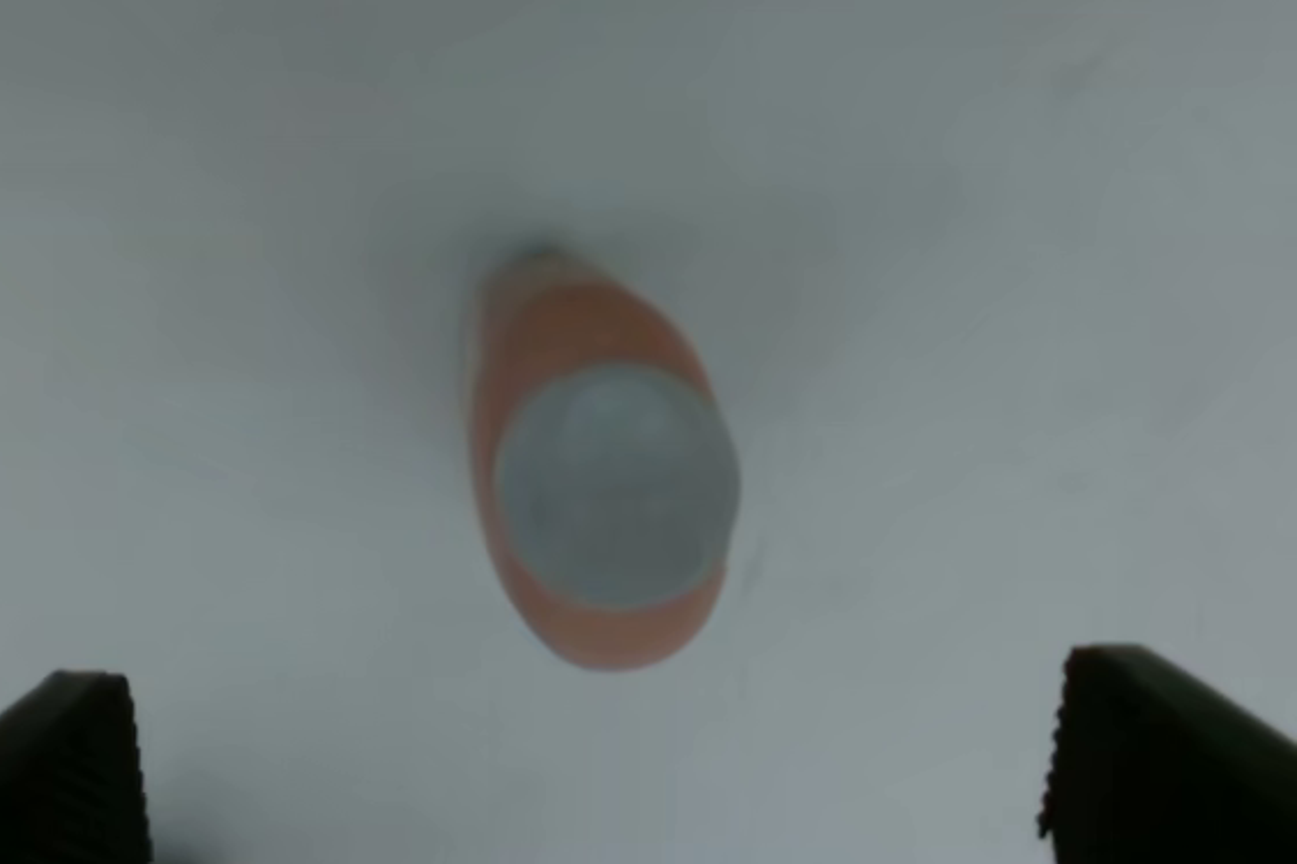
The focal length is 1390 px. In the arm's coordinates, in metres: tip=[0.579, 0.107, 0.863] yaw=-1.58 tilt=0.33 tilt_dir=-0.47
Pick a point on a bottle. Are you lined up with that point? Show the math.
Bottle: pixel (602, 450)
Where the gripper would land: (548, 579)
Gap right in the image ≈ 0.006 m
Gap up in the image ≈ 0.015 m
Image right, in the arm's axes = (cos(yaw), sin(yaw)) = (cos(-1.58), sin(-1.58)) = (-0.009, -1.000)
Image up, in the arm's axes = (-sin(yaw), cos(yaw)) = (1.000, -0.009)
Move = gap right × image right + gap up × image up = 0.006 × (-0.009, -1.000) + 0.015 × (1.000, -0.009) = (0.015, -0.006) m
Target = tip + move = (0.579, 0.107) + (0.015, -0.006) = (0.594, 0.101) m
Length of the move = √(0.015² + (-0.006)²) = 0.016 m
Lined up (within 0.02 m)? 0.016 < 0.02, so yes
